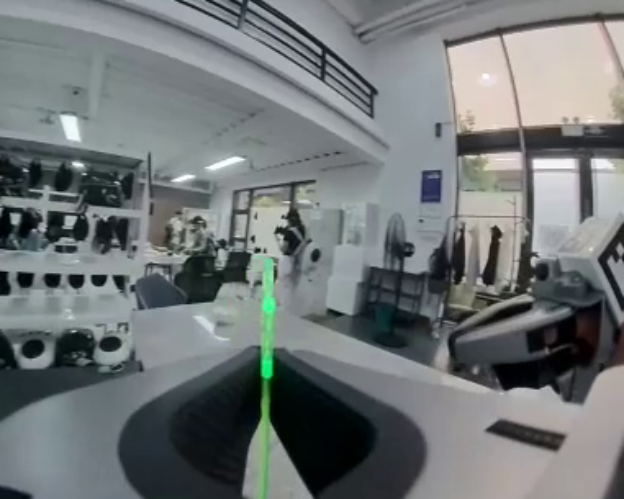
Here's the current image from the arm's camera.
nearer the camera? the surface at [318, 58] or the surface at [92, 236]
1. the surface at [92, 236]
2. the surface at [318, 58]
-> 1.
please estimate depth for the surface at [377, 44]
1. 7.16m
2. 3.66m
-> 2.
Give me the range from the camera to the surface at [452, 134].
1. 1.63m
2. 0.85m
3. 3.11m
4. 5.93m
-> 3.
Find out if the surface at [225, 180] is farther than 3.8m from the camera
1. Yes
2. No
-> 1.
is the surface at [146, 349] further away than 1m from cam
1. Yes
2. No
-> 2.
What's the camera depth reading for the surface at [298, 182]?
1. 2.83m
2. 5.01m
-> 2.
